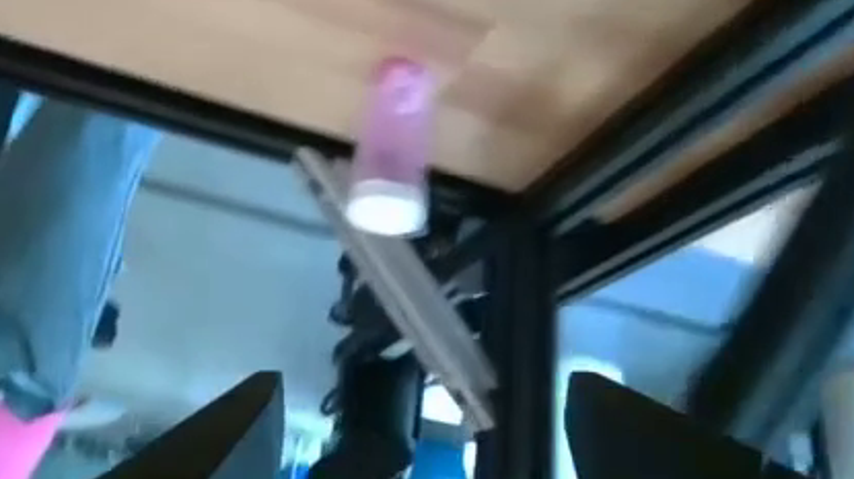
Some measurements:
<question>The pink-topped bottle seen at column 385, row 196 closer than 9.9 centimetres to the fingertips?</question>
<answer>no</answer>
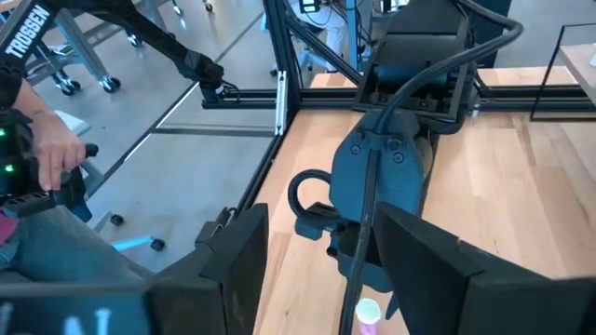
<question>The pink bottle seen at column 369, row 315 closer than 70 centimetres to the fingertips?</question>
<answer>yes</answer>
